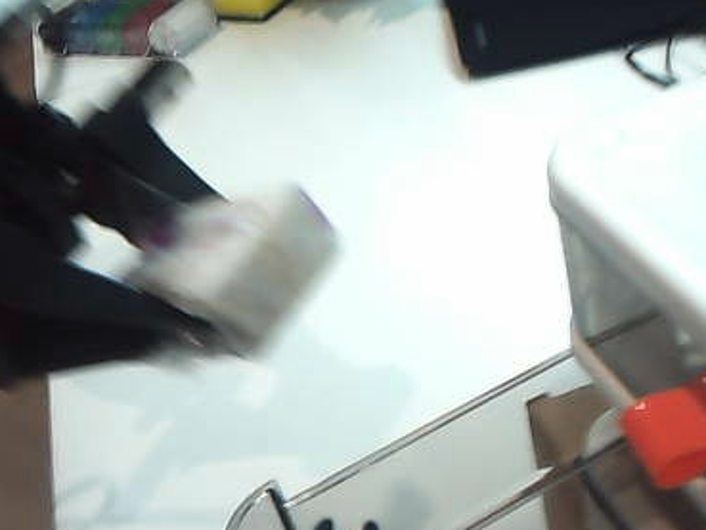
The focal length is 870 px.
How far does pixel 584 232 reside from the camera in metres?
0.18

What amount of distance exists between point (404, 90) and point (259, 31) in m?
0.25

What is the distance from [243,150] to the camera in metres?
0.75

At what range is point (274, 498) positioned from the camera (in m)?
0.22

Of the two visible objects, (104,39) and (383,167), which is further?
(104,39)

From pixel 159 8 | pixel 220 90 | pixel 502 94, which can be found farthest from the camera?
pixel 159 8

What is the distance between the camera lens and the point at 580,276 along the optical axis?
0.20 m

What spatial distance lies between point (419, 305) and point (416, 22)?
42.2 cm

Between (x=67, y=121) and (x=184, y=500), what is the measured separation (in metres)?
0.24

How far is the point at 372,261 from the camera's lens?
586mm

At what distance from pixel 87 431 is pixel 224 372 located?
0.08 metres

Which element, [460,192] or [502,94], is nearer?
[460,192]

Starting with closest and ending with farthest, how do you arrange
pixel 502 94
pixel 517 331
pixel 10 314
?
pixel 10 314, pixel 517 331, pixel 502 94

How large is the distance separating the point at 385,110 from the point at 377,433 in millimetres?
351

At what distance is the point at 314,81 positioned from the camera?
81.8cm

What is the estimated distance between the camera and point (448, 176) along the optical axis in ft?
2.11

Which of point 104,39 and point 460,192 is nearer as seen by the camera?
point 460,192

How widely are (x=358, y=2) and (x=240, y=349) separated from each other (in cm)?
73.7

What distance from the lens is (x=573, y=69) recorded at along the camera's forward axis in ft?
2.36

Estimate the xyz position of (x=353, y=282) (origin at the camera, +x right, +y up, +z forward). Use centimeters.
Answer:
(0.0, -1.1, 57.5)

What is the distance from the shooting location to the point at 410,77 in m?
0.78

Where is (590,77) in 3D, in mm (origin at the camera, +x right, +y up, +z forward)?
(196, 155, 700)

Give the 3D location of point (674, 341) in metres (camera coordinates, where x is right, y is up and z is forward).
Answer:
(0.064, -0.015, 0.169)
